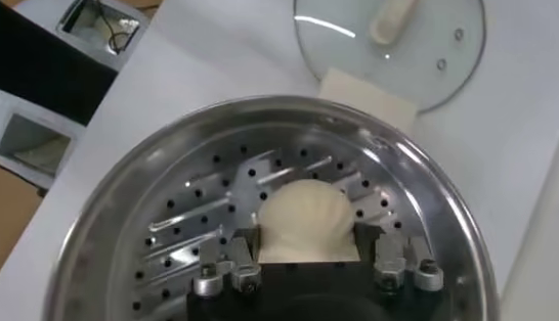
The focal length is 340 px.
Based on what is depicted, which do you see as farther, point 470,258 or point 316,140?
point 316,140

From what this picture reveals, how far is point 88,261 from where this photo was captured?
24.9 cm

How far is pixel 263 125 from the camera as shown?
0.980 ft

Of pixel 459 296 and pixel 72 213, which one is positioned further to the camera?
pixel 72 213

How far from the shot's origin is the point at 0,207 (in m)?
1.190

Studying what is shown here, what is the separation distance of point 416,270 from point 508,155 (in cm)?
41.3

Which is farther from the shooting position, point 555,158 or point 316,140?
point 555,158

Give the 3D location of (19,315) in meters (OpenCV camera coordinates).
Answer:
(-0.311, 0.186, 0.422)

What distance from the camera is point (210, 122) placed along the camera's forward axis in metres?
0.255

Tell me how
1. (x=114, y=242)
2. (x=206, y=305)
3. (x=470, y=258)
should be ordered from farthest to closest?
(x=114, y=242), (x=470, y=258), (x=206, y=305)

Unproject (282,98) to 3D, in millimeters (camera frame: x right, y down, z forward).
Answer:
(2, -45, 246)

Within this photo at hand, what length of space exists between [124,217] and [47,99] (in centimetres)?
74.4

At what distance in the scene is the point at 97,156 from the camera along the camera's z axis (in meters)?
0.445

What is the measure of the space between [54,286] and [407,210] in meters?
0.274

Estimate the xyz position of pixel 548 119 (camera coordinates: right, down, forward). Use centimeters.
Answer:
(39.5, -6.1, 46.7)

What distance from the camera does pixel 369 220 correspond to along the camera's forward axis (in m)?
0.305

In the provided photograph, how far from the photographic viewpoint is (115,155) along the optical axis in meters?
0.446

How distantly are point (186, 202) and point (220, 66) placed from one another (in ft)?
0.756

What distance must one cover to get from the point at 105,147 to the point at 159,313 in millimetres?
247

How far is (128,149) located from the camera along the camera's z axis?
17.63 inches

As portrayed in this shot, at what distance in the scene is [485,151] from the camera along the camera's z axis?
461mm

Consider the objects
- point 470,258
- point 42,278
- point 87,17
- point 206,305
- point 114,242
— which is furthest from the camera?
point 87,17

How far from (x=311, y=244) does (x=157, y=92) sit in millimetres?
334
